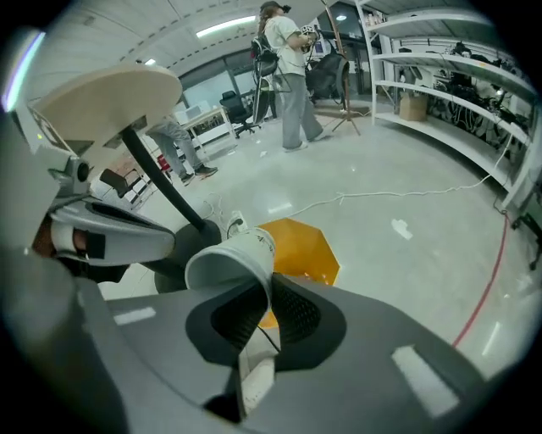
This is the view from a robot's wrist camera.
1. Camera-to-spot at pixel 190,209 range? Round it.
73 cm.
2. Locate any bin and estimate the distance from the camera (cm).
306,247, 34 cm
